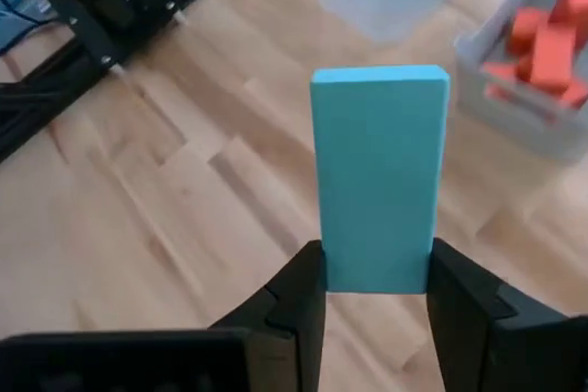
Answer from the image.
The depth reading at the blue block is 80 mm.
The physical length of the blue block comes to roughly 60 mm.
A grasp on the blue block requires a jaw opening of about 29 mm.
